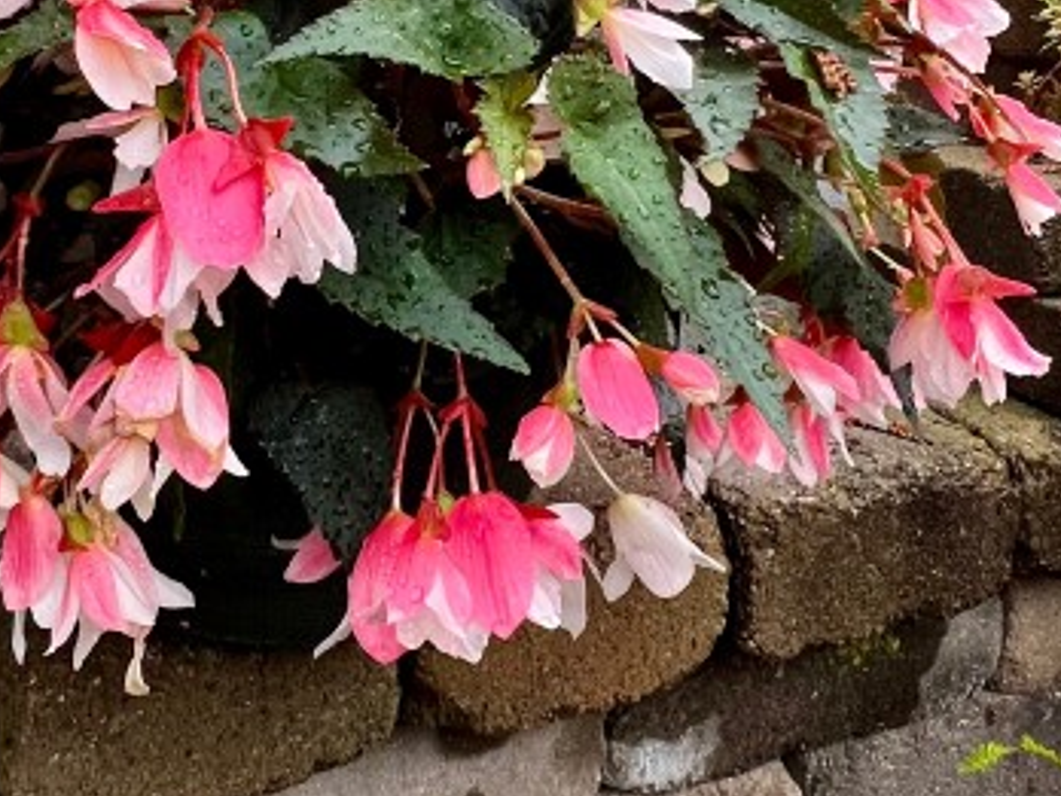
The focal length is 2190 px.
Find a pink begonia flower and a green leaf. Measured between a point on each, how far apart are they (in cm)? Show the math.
Pink begonia flower: at (86, 593), depth ~ 65.2 cm
Green leaf: at (660, 221), depth ~ 65.3 cm
Offset across the image ~ 20.4 cm
Depth offset = 65.3 - 65.2 = 0.1 cm
Distance = sqrt(offset across the image**2 + depth offset**2) = sqrt(20.4**2 + 0.1**2) = 20.4 cm
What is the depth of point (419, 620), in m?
0.649
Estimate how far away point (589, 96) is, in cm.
65.6
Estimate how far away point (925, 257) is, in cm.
67.1
